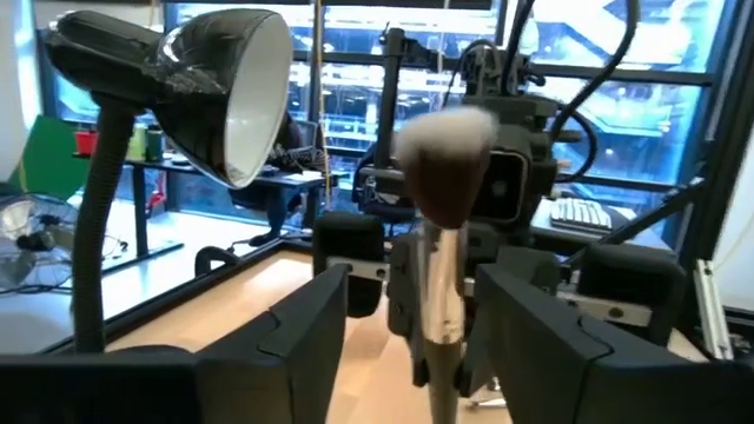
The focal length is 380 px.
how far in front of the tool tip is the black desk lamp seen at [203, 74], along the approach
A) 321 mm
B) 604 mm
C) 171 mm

C

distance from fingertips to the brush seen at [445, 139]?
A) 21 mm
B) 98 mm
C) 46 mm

C

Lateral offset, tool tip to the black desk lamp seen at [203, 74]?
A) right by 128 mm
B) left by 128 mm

B

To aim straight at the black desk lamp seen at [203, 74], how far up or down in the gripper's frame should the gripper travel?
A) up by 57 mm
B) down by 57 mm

A

